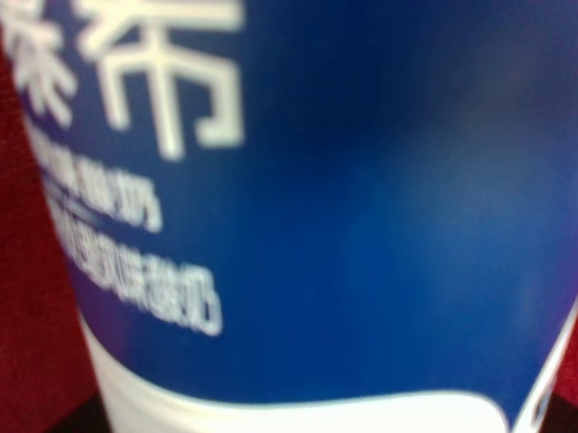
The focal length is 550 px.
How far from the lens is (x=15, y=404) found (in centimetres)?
13.1

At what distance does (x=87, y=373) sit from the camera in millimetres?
132

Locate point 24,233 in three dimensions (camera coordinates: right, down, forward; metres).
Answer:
(-0.059, 0.003, 0.123)

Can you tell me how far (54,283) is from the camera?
12.7 cm

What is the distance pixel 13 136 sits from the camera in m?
0.119

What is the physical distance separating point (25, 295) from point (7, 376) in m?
0.020

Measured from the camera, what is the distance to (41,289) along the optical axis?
126mm

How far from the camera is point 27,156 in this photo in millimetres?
120

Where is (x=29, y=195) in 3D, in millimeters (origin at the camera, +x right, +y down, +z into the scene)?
(-58, -5, 122)

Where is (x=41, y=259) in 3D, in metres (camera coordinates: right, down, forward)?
(-0.056, 0.009, 0.125)

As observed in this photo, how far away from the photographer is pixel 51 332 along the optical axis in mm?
129

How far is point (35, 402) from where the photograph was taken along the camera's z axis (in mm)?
132

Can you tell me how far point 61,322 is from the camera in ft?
0.422
